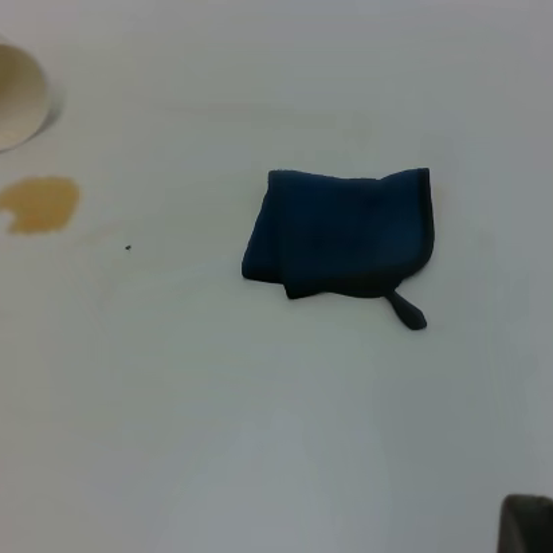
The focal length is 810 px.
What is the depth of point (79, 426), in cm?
52.9
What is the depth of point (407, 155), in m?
0.65
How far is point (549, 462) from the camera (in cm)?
49.3
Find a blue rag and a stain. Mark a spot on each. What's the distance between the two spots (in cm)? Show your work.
Blue rag: pixel (337, 235), depth ≈ 57.8 cm
Stain: pixel (42, 202), depth ≈ 64.0 cm
Offset in the image plane ≈ 22.9 cm
Depth offset = 64.0 − 57.8 = 6.2 cm
Total distance = √(offset in the image plane² + depth offset²) = √(22.9² + 6.2²) = 23.7 cm
